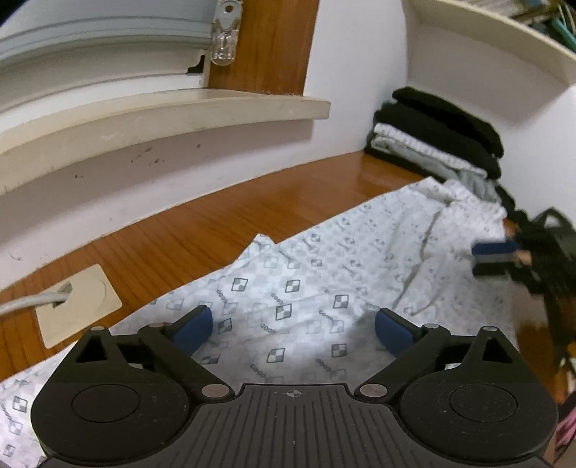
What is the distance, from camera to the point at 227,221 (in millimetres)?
259

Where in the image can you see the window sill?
(162, 107)

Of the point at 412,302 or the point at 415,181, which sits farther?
the point at 415,181

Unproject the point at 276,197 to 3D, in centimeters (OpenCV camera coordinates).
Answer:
(-2.3, -5.9, 31.9)

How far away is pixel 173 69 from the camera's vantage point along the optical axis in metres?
0.262

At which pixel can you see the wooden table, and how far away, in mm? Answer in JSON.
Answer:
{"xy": [202, 230], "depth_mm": 240}

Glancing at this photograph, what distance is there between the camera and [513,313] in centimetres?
20.1

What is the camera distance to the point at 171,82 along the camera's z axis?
0.272m

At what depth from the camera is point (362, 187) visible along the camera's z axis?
39.9 cm

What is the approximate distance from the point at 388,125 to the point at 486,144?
9.80 inches

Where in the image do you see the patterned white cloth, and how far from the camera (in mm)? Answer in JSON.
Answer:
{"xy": [306, 288], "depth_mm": 183}

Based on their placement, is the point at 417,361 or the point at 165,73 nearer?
the point at 417,361

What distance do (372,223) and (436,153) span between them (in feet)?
1.284

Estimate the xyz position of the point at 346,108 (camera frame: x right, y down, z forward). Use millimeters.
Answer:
(100, -269, 471)

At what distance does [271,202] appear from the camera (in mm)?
308

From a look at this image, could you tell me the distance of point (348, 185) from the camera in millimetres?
393

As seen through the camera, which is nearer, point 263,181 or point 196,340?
point 196,340

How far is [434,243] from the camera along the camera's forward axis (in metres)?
0.275

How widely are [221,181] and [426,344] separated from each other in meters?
0.287

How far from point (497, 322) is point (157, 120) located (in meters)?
0.326
